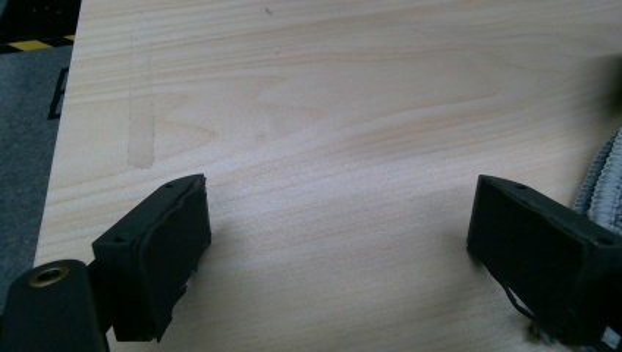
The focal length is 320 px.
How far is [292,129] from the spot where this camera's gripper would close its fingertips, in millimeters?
31

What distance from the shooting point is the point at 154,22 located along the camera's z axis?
152 mm

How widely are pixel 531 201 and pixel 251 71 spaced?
11.2 cm

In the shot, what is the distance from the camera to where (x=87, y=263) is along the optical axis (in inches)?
3.84

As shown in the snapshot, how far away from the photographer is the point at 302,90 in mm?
131

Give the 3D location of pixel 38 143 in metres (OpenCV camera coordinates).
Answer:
(-0.762, -0.093, 0.883)

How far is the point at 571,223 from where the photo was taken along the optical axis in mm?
63

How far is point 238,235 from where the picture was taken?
0.335 ft

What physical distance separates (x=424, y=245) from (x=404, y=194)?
18mm

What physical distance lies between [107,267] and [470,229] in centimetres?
9.5

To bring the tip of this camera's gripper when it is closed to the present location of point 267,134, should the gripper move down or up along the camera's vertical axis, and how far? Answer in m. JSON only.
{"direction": "up", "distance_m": 0.023}

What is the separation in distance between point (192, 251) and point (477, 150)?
0.102 metres

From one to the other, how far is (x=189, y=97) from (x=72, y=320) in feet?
0.320

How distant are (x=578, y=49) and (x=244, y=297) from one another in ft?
0.573

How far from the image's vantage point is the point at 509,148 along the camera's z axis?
11.7 centimetres

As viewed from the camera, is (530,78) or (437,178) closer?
(437,178)

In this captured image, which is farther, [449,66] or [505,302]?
[449,66]

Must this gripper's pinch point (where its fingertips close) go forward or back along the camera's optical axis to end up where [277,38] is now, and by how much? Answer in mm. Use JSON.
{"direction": "forward", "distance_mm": 32}

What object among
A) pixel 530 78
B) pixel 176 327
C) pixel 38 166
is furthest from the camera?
pixel 38 166

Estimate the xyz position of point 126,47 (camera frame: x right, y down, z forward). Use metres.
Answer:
(-0.084, -0.059, 0.144)

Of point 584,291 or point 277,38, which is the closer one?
point 584,291

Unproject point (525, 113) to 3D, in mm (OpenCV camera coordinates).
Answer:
(85, -25, 125)

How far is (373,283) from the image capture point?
95 mm

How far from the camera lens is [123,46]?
0.144 metres

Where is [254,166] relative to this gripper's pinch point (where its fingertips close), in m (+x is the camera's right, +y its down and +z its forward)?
(-0.030, -0.011, 0.001)

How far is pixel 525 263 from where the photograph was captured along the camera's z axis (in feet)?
0.231

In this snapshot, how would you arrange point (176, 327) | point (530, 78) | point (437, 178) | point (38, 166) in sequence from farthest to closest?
point (38, 166) → point (530, 78) → point (437, 178) → point (176, 327)
